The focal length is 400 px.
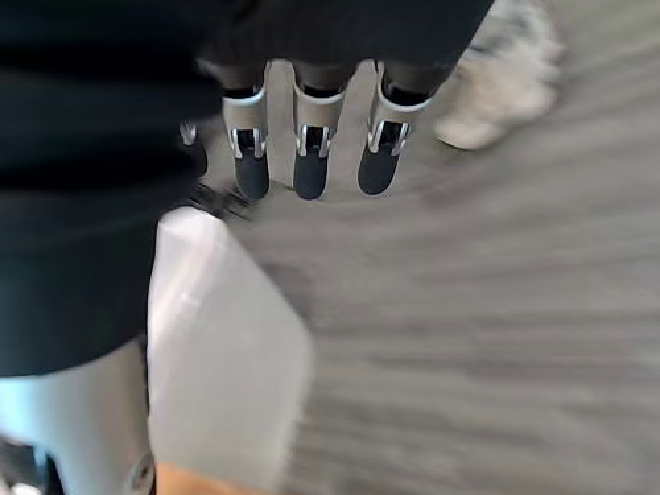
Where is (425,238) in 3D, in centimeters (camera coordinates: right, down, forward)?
(20.2, -1.7, 88.7)

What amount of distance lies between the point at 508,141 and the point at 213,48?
93.5 centimetres

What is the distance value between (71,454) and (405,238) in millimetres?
879

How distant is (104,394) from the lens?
6.0 cm

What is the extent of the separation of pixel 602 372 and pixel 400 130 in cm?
66.2

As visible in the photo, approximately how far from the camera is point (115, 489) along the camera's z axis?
67 millimetres

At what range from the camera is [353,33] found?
0.076 m

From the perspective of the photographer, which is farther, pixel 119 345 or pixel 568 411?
pixel 568 411

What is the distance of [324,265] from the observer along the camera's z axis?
992mm

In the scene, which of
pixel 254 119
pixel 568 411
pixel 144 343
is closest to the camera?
pixel 144 343

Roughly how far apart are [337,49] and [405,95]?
0.195 ft

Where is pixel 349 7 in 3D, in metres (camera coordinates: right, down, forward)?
(0.003, -0.039, 0.070)

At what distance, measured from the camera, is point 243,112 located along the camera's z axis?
0.153 metres

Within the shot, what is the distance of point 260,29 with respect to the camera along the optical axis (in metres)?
0.068

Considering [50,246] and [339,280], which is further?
[339,280]

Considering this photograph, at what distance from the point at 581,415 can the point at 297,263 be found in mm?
657

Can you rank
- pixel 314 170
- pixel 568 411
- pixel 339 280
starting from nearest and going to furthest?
pixel 314 170 → pixel 568 411 → pixel 339 280

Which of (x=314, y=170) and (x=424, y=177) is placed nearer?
(x=314, y=170)

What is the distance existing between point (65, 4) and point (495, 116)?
944 mm

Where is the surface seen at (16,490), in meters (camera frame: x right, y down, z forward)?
(-0.054, 0.042, 0.059)

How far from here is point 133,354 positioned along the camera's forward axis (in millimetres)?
64

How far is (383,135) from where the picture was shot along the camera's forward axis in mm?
160

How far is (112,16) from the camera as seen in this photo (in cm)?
4.3
